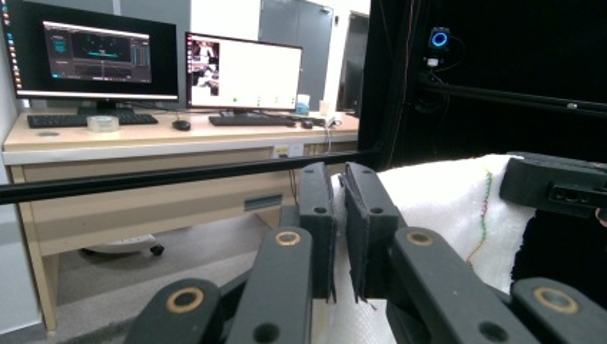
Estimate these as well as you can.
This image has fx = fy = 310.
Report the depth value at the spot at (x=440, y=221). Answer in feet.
Approximately 0.5 feet.
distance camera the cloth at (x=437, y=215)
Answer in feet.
Approximately 0.5 feet.
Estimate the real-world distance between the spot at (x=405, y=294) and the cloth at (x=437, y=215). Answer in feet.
Approximately 0.3 feet.
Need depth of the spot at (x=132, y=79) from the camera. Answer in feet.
Approximately 4.6 feet.
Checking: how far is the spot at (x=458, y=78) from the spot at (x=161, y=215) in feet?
Approximately 4.5 feet.
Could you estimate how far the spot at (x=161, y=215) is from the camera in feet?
Approximately 4.3 feet.
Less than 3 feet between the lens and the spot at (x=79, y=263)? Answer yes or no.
No.
